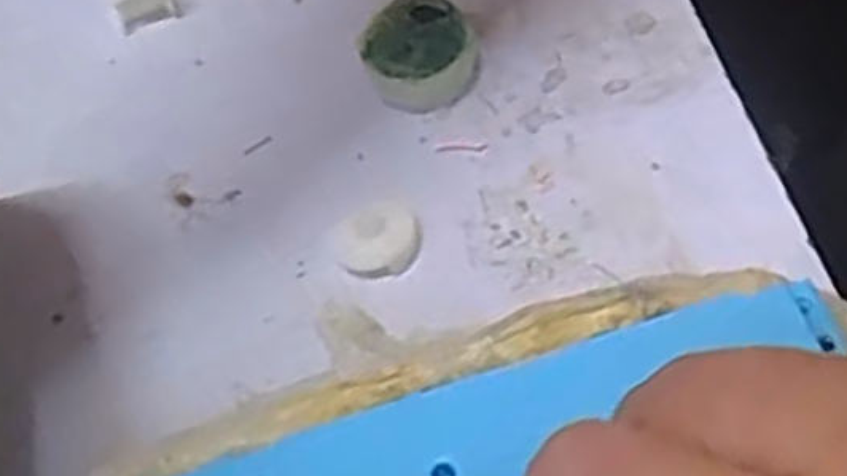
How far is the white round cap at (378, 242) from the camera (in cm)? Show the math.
Edge pixels: (333, 242), (421, 242)
True size ≈ 2.4 cm
Size in pixels = 421 − 333 = 88 px
Focal length ≈ 1180 px
Depth = focal length × true size / size in pixels = 1180 × 2.4 / 88 = 32.2 cm
